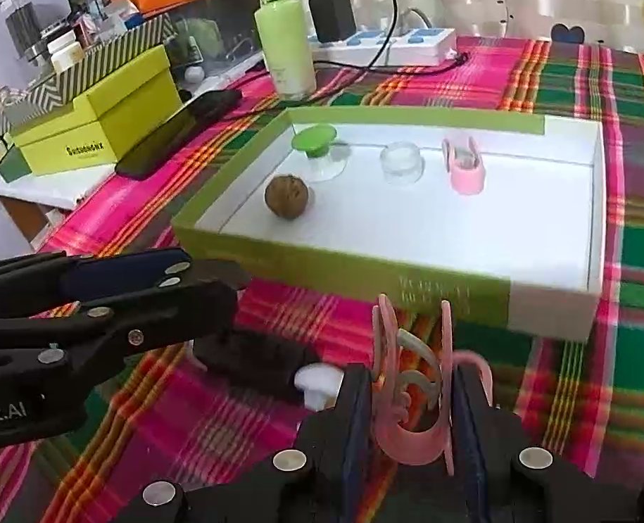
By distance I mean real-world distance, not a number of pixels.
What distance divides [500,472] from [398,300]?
0.137 m

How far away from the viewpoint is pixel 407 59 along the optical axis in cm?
44.3

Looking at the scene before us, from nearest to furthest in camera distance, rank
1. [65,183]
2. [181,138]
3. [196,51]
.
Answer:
[181,138], [65,183], [196,51]

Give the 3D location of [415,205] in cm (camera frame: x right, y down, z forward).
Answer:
(5.8, -3.5, 26.3)

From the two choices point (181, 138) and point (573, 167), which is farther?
point (181, 138)

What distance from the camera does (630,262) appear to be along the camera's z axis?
0.604ft

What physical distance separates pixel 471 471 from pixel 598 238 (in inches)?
5.89

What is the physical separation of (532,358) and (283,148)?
253mm

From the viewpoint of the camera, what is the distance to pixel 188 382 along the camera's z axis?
214 millimetres

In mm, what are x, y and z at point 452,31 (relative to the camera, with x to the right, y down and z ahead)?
(143, -276, 446)

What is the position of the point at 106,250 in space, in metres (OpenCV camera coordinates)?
(-0.186, -0.010, 0.339)

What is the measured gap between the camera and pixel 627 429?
13.0cm

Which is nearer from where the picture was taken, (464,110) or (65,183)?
(464,110)

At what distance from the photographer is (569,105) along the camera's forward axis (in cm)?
30.8

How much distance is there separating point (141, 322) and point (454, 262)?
0.161m

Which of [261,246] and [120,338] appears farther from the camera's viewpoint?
[261,246]

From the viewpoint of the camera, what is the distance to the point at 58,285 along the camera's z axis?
16.0cm

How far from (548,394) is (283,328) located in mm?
132

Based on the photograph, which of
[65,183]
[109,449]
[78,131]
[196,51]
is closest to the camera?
[109,449]

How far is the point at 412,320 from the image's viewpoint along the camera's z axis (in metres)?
0.202

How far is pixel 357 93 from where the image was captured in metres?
0.415

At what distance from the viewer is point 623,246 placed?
7.61 inches

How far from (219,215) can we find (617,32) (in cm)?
53.0
